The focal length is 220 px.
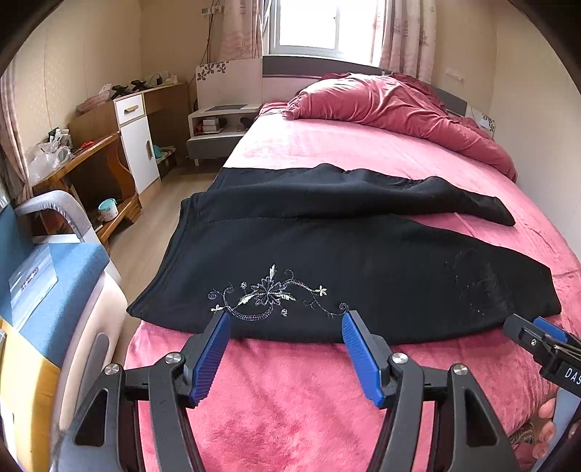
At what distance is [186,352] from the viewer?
0.08m

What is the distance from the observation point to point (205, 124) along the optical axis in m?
1.53

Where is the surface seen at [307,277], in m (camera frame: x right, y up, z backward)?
(0.027, -0.030, -0.270)

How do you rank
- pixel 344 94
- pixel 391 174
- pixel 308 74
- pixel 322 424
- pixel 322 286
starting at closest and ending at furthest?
pixel 322 424
pixel 322 286
pixel 391 174
pixel 344 94
pixel 308 74

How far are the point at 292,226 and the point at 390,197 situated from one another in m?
0.19

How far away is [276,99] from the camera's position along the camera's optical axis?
1.54 m

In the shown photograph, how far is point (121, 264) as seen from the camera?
91.9 centimetres

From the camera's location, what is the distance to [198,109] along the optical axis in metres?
1.63

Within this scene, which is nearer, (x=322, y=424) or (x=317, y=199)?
(x=322, y=424)

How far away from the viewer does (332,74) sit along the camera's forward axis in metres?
1.29

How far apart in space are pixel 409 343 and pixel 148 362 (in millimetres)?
304

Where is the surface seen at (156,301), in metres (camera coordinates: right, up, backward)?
(-0.163, -0.062, -0.245)

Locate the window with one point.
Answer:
[309, 25]

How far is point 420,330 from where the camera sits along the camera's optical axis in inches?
8.59

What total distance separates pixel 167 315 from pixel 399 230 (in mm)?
361

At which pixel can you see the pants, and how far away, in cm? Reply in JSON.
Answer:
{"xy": [326, 254], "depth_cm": 29.6}

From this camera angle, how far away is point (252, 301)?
24.6 cm

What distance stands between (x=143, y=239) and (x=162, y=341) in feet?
3.51

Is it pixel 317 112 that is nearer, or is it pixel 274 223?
pixel 274 223
